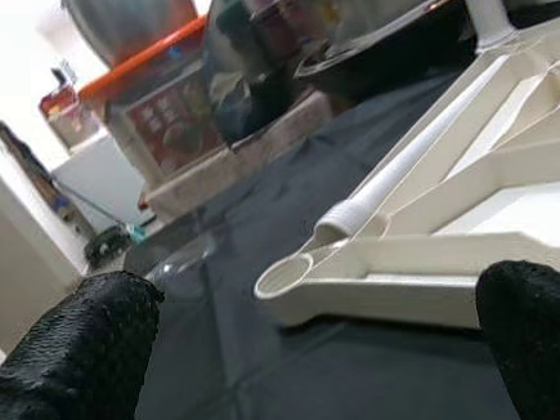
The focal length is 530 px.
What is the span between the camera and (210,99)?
4.012 ft

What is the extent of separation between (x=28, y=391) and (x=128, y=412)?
1.08 inches

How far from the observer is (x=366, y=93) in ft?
3.182

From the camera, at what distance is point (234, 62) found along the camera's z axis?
122.5 cm

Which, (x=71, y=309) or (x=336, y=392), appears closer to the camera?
(x=71, y=309)

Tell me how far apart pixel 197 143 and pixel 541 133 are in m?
0.925

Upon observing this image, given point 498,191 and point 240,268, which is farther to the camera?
point 240,268

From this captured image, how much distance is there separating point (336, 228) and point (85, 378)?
38.9 cm

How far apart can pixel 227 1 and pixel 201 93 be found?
0.209 meters

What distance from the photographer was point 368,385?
322 millimetres

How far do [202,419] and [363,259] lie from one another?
173 mm

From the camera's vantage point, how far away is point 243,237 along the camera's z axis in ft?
2.156

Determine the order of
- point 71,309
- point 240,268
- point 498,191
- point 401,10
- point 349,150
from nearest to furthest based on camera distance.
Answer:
point 71,309, point 498,191, point 240,268, point 349,150, point 401,10

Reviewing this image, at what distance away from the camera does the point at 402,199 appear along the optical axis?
17.97 inches

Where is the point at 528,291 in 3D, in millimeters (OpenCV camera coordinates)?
(39, 13, 83)

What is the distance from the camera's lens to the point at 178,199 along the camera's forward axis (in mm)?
1247

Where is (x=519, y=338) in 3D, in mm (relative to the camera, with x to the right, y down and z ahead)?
(39, 21, 85)

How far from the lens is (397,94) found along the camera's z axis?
2.754 ft

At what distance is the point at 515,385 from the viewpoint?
0.088 m

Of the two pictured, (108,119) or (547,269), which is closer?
(547,269)

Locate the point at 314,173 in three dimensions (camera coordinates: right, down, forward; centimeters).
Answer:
(4.8, -4.9, 72.6)

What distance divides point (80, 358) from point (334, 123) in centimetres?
84.7

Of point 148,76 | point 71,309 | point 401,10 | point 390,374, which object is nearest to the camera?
point 71,309
